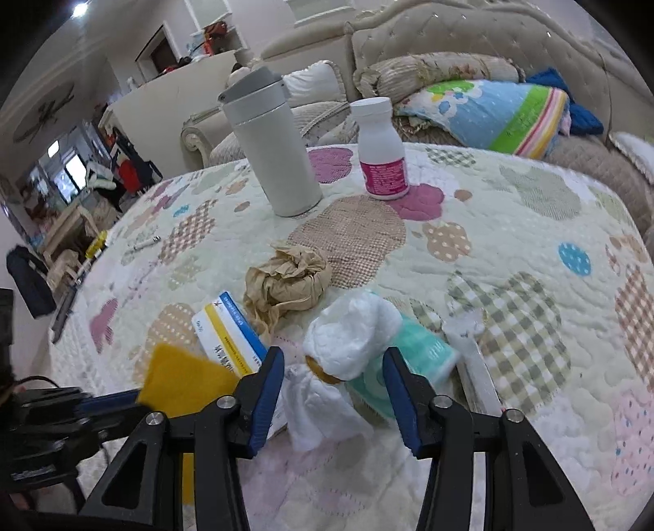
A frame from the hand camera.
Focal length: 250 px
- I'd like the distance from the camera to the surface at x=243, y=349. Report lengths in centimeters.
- 16.7 cm
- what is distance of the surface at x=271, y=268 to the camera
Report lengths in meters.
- 0.179 m
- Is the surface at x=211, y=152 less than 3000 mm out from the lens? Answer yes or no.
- Yes
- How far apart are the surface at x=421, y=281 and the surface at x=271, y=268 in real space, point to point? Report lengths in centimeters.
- 11.3 cm
